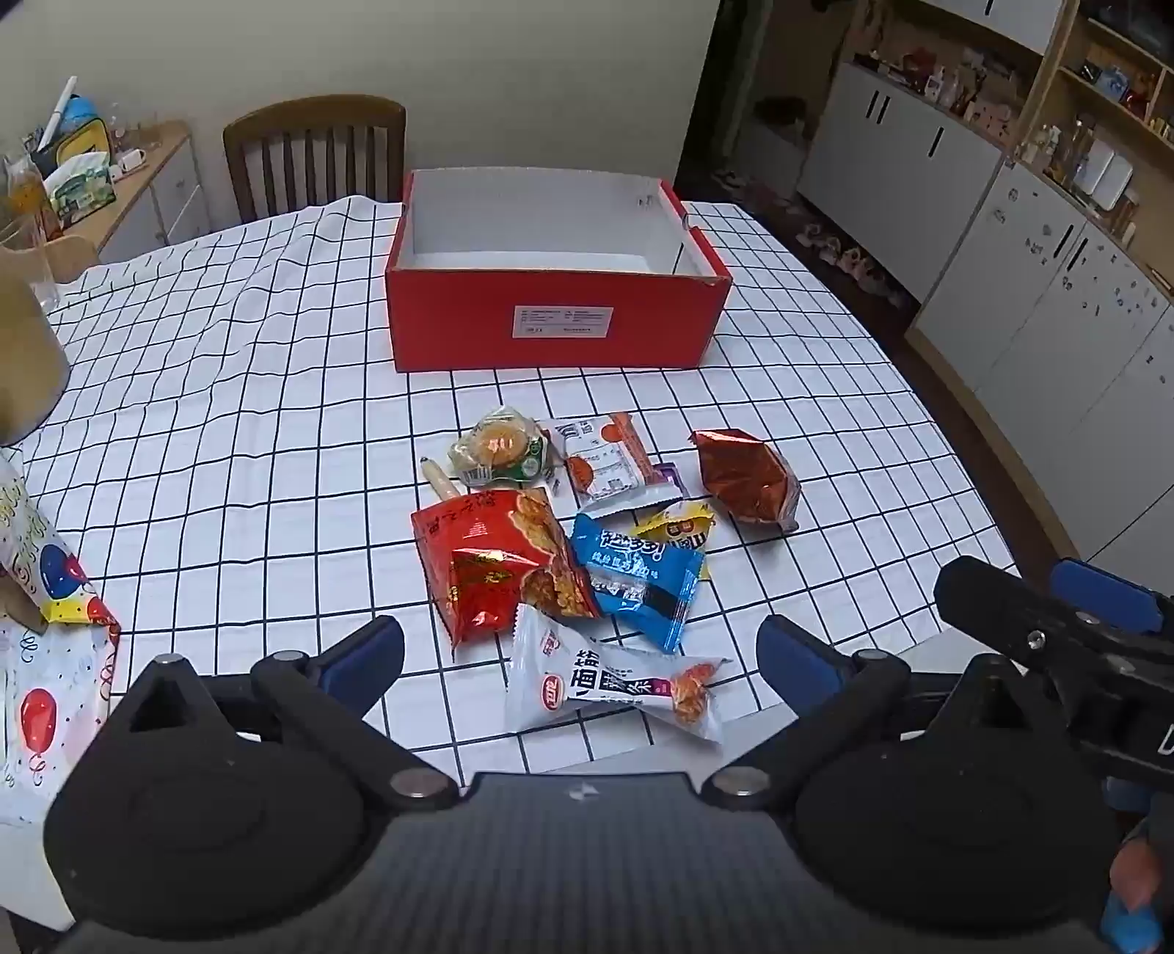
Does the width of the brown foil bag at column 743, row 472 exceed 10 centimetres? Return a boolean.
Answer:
False
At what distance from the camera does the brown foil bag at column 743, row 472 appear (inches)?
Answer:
15.0 inches.
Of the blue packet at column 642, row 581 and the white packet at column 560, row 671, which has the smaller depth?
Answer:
The white packet.
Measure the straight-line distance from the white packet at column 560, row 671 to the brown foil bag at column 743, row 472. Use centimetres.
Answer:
19.3 centimetres.
